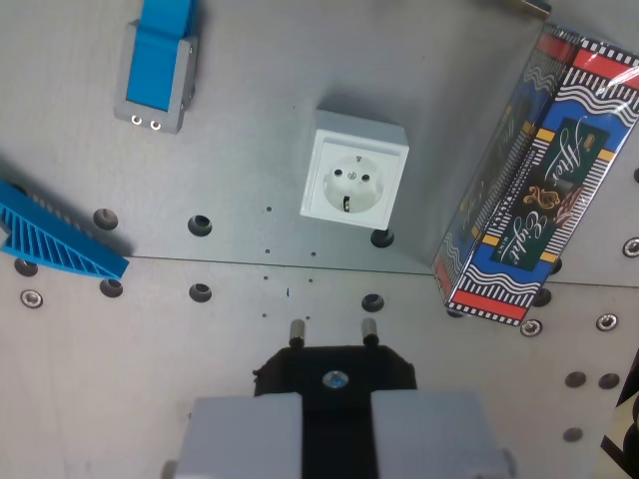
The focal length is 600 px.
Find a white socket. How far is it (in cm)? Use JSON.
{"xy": [354, 180], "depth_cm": 40.8}
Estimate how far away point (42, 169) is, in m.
0.435
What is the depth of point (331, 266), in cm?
47.5
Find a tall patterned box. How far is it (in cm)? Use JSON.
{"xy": [539, 180], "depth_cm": 38.3}
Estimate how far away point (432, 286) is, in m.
0.484
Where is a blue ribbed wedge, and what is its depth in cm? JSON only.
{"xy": [55, 239], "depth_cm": 42.6}
